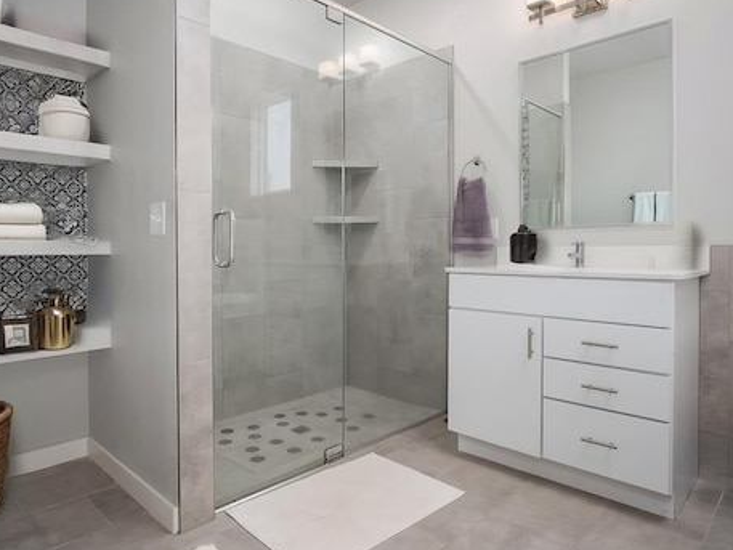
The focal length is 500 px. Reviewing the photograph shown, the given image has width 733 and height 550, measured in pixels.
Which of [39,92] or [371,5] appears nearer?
[39,92]

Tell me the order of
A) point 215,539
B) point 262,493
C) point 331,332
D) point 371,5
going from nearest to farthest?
point 215,539 → point 262,493 → point 331,332 → point 371,5

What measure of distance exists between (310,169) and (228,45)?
0.61 metres

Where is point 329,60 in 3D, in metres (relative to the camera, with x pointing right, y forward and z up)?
(-0.17, 2.37, 1.02)

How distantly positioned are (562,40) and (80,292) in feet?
8.81

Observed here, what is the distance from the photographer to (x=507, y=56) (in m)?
2.73

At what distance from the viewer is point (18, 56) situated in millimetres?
2133

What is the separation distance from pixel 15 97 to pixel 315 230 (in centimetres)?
141

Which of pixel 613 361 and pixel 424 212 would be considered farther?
pixel 424 212

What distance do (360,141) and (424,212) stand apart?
1.94 ft

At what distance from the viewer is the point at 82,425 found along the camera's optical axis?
8.11 feet

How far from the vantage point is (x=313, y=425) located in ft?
7.81

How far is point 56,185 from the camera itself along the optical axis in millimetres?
2355

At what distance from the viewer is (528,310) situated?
2146 mm

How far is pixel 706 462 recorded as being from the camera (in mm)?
2121

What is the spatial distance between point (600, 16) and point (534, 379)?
5.76ft

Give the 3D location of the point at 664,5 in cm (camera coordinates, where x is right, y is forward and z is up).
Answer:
(132, 220, 120)

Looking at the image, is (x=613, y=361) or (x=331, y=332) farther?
(x=331, y=332)

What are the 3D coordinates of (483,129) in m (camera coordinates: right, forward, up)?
(0.67, 2.85, 0.83)

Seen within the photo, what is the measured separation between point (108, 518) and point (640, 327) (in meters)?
2.09

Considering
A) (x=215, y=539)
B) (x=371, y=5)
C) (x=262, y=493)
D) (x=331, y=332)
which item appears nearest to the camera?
(x=215, y=539)

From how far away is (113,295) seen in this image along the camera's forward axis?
88.5 inches

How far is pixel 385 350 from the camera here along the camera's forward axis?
110 inches
